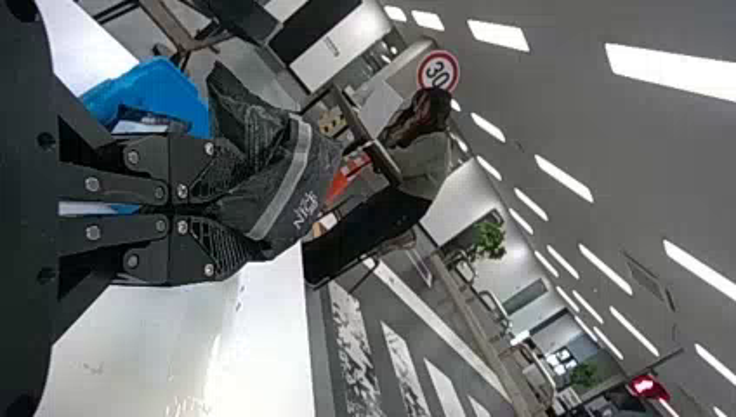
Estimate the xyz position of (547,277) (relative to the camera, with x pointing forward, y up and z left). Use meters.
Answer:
(7.366, -1.376, -3.422)

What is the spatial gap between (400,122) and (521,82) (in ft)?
9.432

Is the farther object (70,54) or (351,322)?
(351,322)

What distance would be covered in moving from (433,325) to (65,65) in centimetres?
477.8

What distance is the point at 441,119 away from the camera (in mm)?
2142

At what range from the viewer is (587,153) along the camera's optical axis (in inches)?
161.43

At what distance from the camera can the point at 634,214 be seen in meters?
4.027

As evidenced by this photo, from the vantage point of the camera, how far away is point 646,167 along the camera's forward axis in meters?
3.378

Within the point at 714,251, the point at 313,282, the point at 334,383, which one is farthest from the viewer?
the point at 714,251

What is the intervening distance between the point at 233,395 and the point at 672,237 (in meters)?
4.487

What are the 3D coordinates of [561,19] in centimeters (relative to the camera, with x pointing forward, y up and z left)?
(313.8, 157.2, -158.1)

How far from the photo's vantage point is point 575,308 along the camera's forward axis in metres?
7.177

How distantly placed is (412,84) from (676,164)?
13.542ft

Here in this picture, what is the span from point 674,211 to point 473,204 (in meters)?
4.041

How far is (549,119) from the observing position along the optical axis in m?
4.352

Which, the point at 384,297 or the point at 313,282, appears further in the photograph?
the point at 384,297

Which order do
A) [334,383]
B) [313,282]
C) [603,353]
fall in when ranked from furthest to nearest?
[603,353]
[313,282]
[334,383]

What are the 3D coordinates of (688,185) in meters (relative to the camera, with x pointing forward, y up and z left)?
(3.057, 0.180, -2.579)

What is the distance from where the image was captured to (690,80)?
225.7 centimetres

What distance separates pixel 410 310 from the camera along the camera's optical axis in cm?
438.7

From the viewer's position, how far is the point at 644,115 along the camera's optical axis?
118.19 inches

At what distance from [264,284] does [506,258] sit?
7.419 metres

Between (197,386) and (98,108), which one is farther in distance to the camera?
(98,108)
